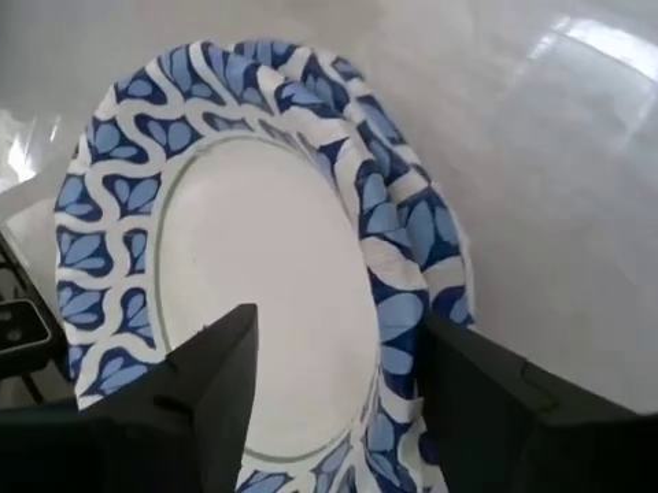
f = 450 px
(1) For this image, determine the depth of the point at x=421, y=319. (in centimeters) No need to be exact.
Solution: 9
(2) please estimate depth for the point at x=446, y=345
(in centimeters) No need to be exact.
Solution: 8
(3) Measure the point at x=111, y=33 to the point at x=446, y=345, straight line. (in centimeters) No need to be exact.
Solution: 30
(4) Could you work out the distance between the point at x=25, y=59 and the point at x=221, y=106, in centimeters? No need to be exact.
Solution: 29
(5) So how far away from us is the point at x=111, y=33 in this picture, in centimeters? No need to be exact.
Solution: 28
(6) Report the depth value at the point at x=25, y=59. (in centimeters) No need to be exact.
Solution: 34
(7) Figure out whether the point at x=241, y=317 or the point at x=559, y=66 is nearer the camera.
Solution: point at x=241, y=317
